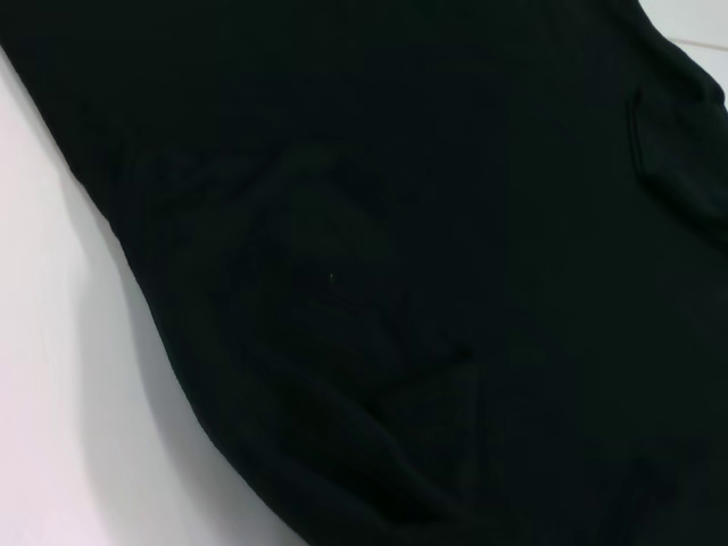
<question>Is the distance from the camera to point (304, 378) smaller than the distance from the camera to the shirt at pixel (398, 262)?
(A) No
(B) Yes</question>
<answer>(B)</answer>
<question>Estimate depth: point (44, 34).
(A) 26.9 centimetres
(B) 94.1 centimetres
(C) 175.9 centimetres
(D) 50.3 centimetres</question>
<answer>(A)</answer>
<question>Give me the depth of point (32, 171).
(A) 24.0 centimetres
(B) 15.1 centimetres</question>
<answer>(A)</answer>
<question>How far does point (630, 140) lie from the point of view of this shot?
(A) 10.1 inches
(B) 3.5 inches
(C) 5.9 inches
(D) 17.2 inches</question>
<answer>(D)</answer>
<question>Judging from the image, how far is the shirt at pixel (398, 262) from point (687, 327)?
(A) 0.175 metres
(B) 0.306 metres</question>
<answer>(A)</answer>
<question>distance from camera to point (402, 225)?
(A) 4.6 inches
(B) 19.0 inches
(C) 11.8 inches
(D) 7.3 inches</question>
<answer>(C)</answer>
